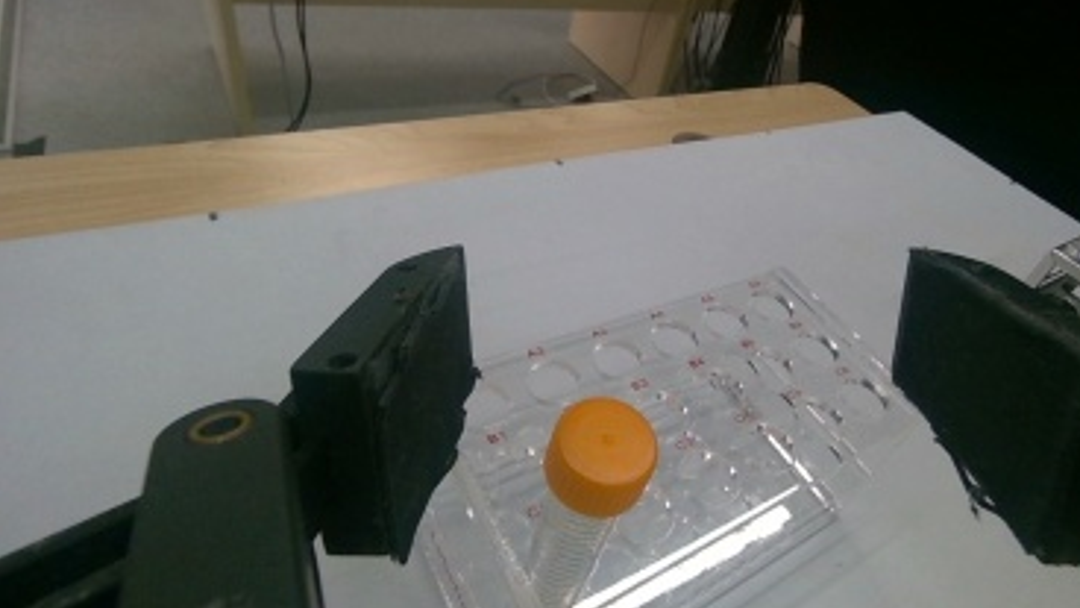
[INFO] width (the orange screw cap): 2 cm
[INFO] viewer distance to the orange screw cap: 12 cm
